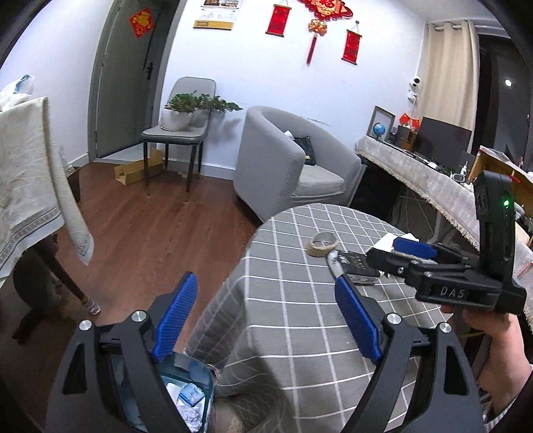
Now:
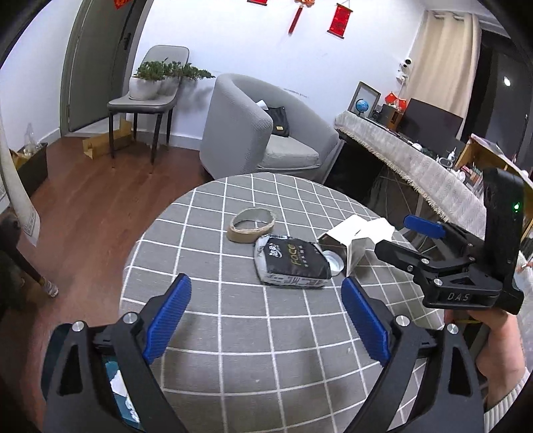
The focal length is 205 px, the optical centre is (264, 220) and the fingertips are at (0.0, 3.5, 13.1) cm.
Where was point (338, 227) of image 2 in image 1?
[378, 244]
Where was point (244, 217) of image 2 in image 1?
[315, 238]
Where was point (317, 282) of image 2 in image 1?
[372, 280]
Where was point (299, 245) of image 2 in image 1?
[357, 256]
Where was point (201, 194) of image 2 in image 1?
[278, 222]
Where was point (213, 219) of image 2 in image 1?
[294, 241]
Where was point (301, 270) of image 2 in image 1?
[362, 272]
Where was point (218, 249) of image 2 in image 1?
[304, 261]
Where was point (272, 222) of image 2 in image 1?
[337, 241]
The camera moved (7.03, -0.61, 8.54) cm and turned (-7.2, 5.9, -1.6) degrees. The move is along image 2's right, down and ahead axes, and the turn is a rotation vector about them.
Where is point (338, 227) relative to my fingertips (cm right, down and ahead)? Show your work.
In image 1: (378, 244)
Lens distortion: too large to triangulate
Depth: about 23.9 cm
Right of the camera: about 9.1 cm
Down from the camera: about 0.9 cm
From the fingertips = (right, down, depth) - fingertips = (9.1, 0.9, 23.9) - (0.0, 3.5, 13.1) = (9.1, -2.6, 10.8) cm
Is that point where the fingertips would close? no
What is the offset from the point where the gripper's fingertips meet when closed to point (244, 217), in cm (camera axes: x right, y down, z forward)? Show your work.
In image 1: (315, 238)
Lens distortion: small
Corrected for the turn = (315, 238) rotated by (7.2, -5.9, 1.6) degrees = (293, 213)
Shift in x = 293 - 244 = 49 px
Pixels from centre = 293 - 264 = 29 px
Depth = (focal length * move right - pixels from centre * move ahead) / shift = (205 * 7.03 - 29 * 8.54) / 49 = (1441.15 - 247.66) / 49 = 1193.49 / 49 = 24.4 cm
Right of the camera = (x - centre x) * depth / focal length = (244 - 264) * 24.4 / 205 = -2.4 cm
Down from the camera = (y - centre y) * depth / focal length = (217 - 220) * 24.4 / 205 = -0.4 cm
From the fingertips = (right, down, depth) - fingertips = (-2.4, -0.4, 24.4) - (0.0, 3.5, 13.1) = (-2.4, -3.9, 11.3) cm
Is that point where the fingertips would close? no
